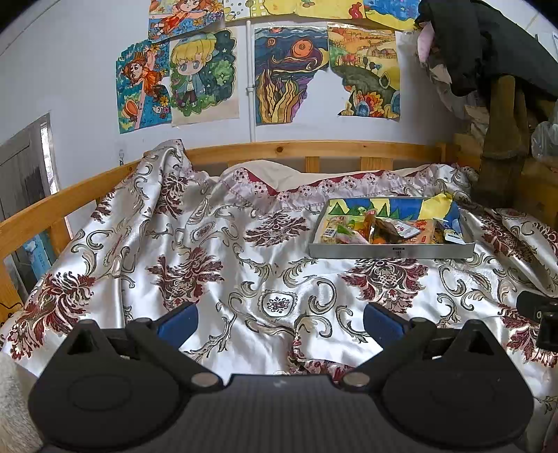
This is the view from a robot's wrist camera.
For the surface at (462, 192) versus the surface at (98, 295), the deeper object is the surface at (462, 192).
The estimated depth of the surface at (363, 97) from the camera is 78 cm.
Of the two, the surface at (383, 213) and the surface at (89, 199), the farther is the surface at (383, 213).
A string stretched from the surface at (143, 61) to the surface at (98, 295) would measure 93 cm.
The range from the camera to the surface at (143, 61) is 72 cm.
